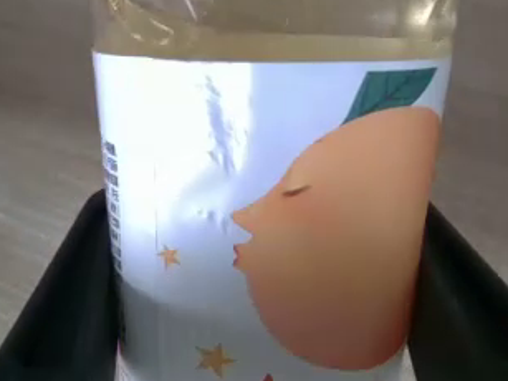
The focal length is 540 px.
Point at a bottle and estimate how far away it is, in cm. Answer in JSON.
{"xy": [275, 32], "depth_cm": 8.0}
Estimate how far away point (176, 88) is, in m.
0.083
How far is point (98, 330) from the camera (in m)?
0.094
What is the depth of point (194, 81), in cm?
8.2
